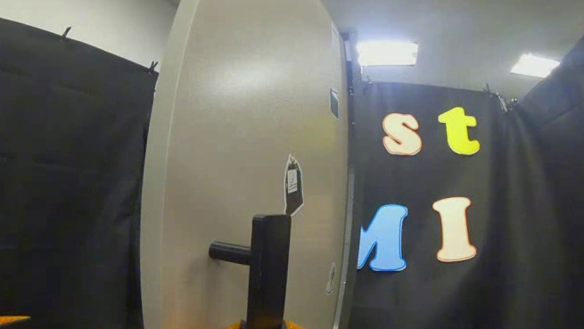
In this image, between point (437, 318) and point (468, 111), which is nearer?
point (437, 318)

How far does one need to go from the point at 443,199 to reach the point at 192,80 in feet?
3.52

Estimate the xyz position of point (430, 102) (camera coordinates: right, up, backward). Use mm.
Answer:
(645, 341, -1191)

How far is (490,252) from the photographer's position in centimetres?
81.5

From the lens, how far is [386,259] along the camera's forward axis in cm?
93.0

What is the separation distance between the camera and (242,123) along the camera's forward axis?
0.540 feet

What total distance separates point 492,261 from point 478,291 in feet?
0.43

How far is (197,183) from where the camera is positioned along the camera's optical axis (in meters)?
0.13

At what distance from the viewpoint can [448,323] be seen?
29.06 inches

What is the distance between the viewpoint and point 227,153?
152mm

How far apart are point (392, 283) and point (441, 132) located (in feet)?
2.40

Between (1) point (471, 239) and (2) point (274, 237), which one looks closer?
(2) point (274, 237)

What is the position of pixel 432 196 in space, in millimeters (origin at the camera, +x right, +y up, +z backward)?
(544, -124, -994)

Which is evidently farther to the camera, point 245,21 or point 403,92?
point 403,92

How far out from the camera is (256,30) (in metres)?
0.19

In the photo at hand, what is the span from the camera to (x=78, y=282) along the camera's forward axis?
2.321 feet

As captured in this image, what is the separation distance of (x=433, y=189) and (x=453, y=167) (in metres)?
0.14

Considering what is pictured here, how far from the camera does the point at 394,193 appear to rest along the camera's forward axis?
1.04 metres

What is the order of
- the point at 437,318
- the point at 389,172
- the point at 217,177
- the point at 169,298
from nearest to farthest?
the point at 169,298, the point at 217,177, the point at 437,318, the point at 389,172

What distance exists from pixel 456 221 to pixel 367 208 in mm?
357

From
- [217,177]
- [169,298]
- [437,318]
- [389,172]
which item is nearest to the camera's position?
[169,298]

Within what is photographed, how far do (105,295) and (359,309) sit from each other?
3.086 feet

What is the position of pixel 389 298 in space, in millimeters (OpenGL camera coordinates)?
(355, -515, -854)
